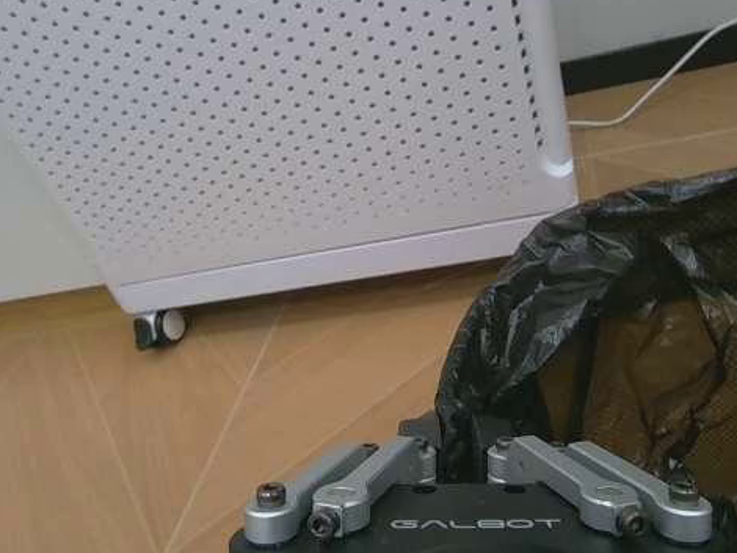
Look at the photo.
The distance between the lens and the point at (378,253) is 66 cm.
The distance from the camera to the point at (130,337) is 87 cm.
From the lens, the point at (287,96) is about 57 cm away.
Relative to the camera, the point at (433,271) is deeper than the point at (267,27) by 23 cm.
